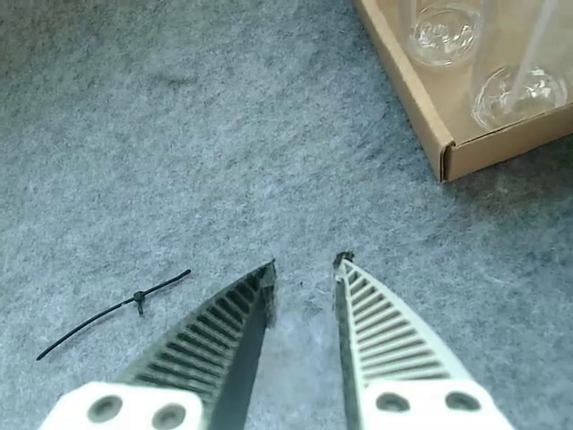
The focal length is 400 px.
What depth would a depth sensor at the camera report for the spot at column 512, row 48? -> I'd say 0.191 m.
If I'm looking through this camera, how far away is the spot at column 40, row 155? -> Somewhere near 0.288 m.
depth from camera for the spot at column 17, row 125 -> The depth is 0.305 m.
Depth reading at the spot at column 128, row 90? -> About 0.273 m.
